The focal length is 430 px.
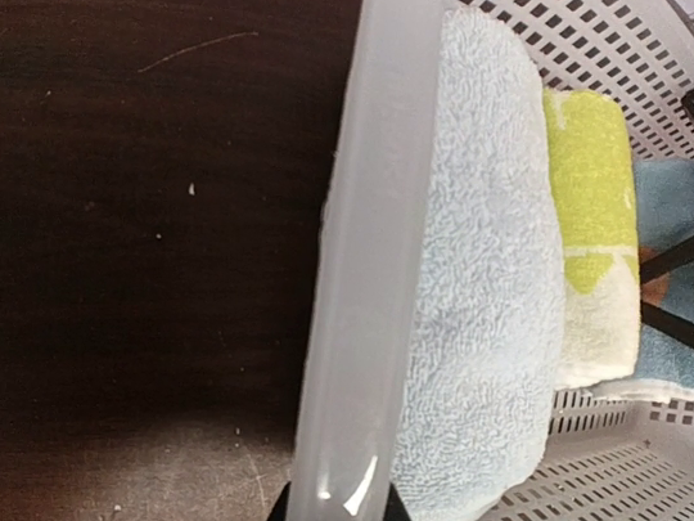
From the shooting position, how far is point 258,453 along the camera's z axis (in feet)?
0.516

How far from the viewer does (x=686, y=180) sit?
0.183m

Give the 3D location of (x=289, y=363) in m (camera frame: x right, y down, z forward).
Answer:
(-0.023, 0.041, 0.167)

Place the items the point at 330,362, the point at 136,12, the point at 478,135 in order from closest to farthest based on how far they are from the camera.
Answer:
the point at 330,362
the point at 478,135
the point at 136,12

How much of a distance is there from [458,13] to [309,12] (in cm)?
9.1

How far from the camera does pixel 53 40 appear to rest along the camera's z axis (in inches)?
5.20

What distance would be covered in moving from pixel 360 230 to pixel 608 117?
0.171 m

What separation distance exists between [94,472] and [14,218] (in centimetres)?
9.8

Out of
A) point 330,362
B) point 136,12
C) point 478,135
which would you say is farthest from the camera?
point 136,12

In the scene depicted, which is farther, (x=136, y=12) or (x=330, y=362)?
(x=136, y=12)

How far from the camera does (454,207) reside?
0.120 meters

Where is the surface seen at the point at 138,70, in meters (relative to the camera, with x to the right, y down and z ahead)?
(-0.083, -0.077, 0.148)

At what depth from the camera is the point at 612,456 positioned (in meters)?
0.211

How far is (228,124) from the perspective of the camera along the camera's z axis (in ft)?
0.536

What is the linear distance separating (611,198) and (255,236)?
0.152 m

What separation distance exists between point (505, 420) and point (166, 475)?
0.406 ft

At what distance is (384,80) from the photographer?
6.6 centimetres

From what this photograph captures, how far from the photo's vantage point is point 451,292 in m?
0.118

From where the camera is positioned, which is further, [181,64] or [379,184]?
[181,64]

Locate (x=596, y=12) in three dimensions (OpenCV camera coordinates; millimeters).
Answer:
(109, -108, 146)

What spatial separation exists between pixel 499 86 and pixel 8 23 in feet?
0.633

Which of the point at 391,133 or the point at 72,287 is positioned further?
the point at 72,287

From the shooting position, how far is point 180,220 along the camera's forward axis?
0.152 m
